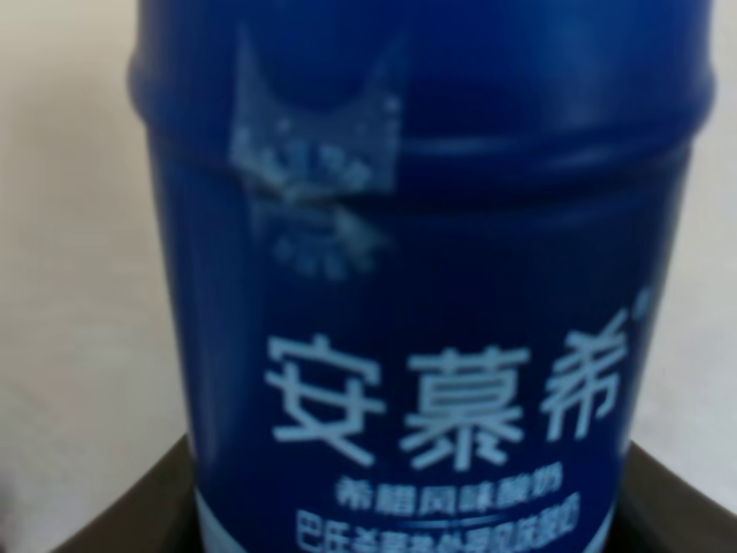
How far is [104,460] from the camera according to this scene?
0.752ft

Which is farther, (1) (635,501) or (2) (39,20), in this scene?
(2) (39,20)

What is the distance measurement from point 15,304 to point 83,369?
0.028 metres

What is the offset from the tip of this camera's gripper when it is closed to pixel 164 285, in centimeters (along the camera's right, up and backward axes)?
(-6.6, 2.6, -9.3)

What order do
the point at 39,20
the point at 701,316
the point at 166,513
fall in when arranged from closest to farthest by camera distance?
the point at 166,513 → the point at 39,20 → the point at 701,316

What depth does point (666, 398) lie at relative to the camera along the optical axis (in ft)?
0.733

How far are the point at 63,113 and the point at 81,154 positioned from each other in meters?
0.012

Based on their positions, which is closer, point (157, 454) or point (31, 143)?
point (31, 143)

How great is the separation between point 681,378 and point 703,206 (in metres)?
0.054

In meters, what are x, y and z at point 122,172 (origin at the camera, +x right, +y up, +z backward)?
(-0.072, 0.030, -0.204)

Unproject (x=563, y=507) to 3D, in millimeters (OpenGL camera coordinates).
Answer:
(21, -26, -79)

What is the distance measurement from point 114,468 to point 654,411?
174 mm

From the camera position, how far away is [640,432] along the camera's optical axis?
227 millimetres

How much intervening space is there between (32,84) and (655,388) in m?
0.206

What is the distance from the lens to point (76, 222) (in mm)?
208

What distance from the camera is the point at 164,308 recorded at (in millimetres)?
215

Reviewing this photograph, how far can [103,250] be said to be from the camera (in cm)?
21.0

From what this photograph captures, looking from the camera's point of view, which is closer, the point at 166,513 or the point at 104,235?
the point at 166,513

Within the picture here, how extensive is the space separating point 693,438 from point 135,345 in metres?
0.179

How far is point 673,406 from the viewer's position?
0.224m

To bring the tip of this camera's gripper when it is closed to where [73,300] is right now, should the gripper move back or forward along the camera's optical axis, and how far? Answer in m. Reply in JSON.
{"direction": "forward", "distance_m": 0.095}

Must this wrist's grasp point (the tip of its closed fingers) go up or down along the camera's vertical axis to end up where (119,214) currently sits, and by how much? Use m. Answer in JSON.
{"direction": "up", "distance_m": 0.046}

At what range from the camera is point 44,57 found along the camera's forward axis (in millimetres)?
196

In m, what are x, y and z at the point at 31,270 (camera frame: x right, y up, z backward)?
(-0.102, 0.002, -0.212)

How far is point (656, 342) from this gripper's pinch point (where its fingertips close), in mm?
130

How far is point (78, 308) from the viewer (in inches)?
8.48

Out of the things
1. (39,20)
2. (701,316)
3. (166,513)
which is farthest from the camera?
(701,316)
